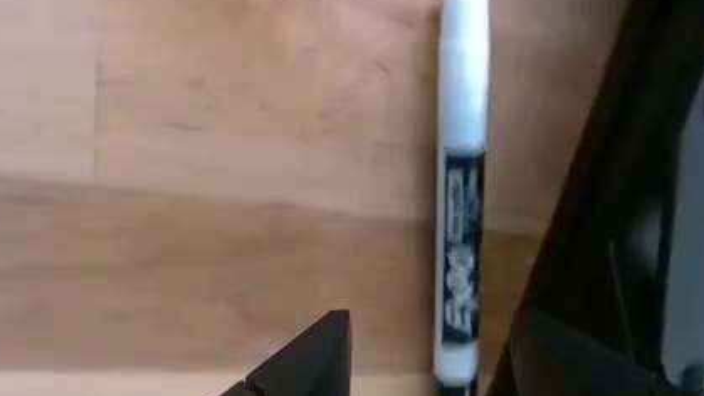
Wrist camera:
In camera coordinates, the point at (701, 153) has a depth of 3.9 in.
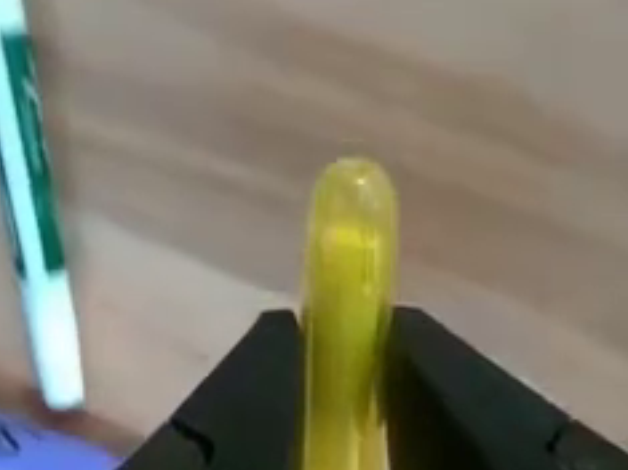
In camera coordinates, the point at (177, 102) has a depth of 6.5 in.
